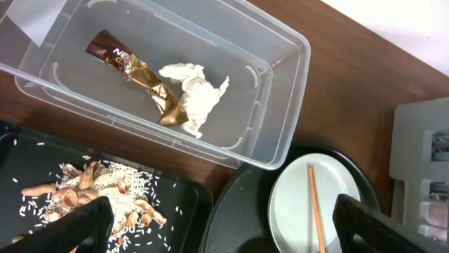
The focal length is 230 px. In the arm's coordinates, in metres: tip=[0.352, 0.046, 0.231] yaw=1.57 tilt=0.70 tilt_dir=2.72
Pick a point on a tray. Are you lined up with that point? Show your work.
Tray: pixel (30, 160)
Spot straight below the gripper: (167, 178)
Offset right in the image ≈ -0.159 m
Offset up in the image ≈ 0.021 m
Image right, in the arm's axes = (cos(yaw), sin(yaw)) = (cos(1.57), sin(1.57)) = (0.001, 1.000)
Image up, in the arm's axes = (-sin(yaw), cos(yaw)) = (-1.000, 0.001)
Move = offset right · image right + offset up · image up = -0.159 · (0.001, 1.000) + 0.021 · (-1.000, 0.001) = (-0.021, -0.159) m
New position = tip + move = (0.352, 0.046) + (-0.021, -0.159) = (0.331, -0.113) m
Distance to move = √((-0.021)² + (-0.159)²) = 0.160 m
Lined up (within 0.02 m)? 0.160 ≥ 0.02, so no
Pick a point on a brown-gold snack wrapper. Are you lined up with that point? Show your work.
Brown-gold snack wrapper: pixel (106, 48)
Spot straight below the gripper: (167, 178)
Offset right in the image ≈ -0.085 m
Offset up in the image ≈ 0.156 m
Image right, in the arm's axes = (cos(yaw), sin(yaw)) = (cos(1.57), sin(1.57)) = (0.001, 1.000)
Image up, in the arm's axes = (-sin(yaw), cos(yaw)) = (-1.000, 0.001)
Move = offset right · image right + offset up · image up = -0.085 · (0.001, 1.000) + 0.156 · (-1.000, 0.001) = (-0.156, -0.085) m
New position = tip + move = (0.352, 0.046) + (-0.156, -0.085) = (0.196, -0.039) m
Distance to move = √((-0.156)² + (-0.085)²) = 0.178 m
Lined up (within 0.02 m)? 0.178 ≥ 0.02, so no
